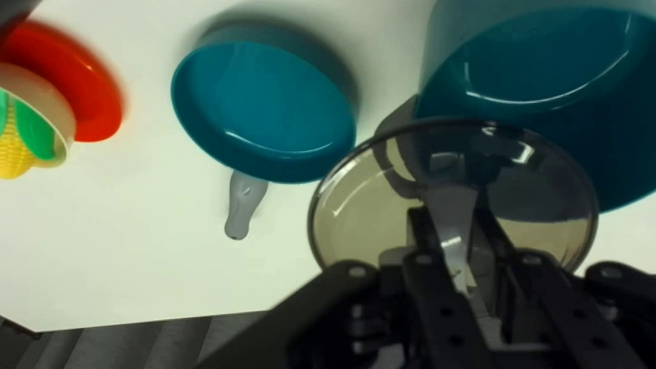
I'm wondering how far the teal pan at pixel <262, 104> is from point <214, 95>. 1.2 in
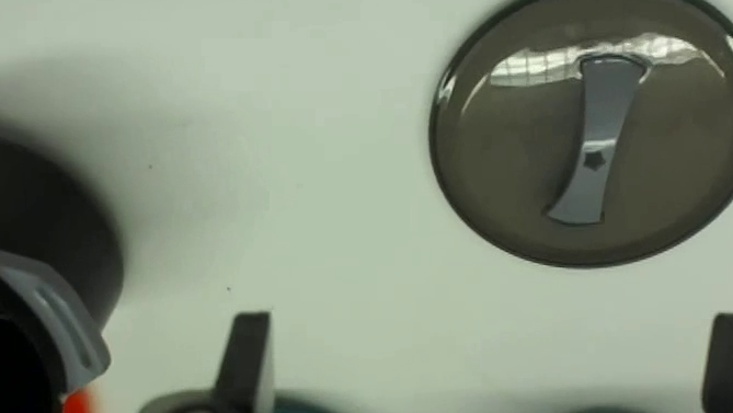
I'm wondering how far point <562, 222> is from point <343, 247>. 3.5 in
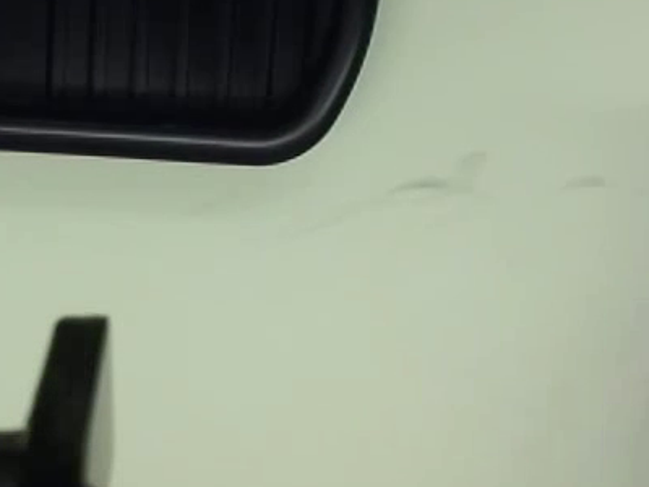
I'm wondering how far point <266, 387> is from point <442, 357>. 3.1 in
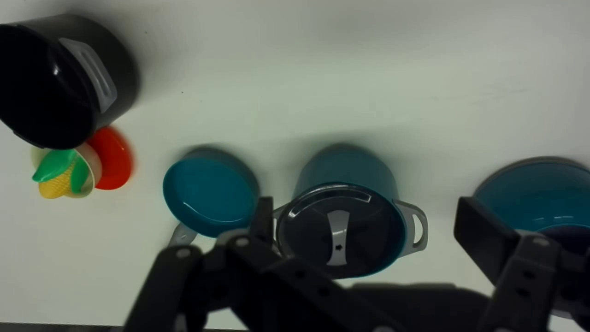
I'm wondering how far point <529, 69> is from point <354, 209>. 7.7 in
